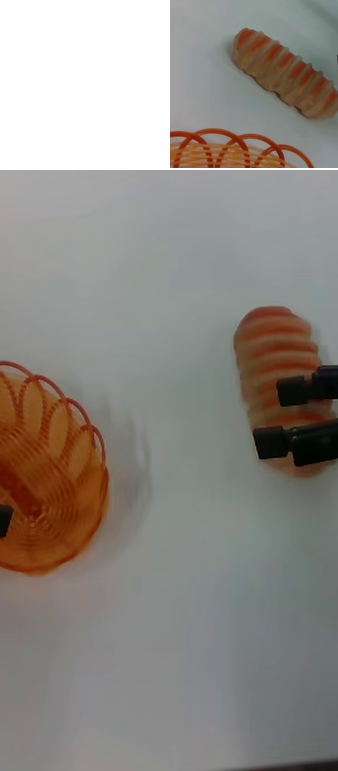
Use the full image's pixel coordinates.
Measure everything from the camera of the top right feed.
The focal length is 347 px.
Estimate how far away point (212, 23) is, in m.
0.424
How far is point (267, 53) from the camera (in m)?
0.372
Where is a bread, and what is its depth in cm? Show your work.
Location: (286, 73)
Edge pixels: (234, 38), (337, 111)
Apparent span = √((337 - 234)² + (111 - 38)²) = 126 px
Physical span ≈ 13.6 cm
Distance = focal length × physical span / apparent span = 347 × 13.6 / 126 = 37.5 cm
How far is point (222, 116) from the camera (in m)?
0.317
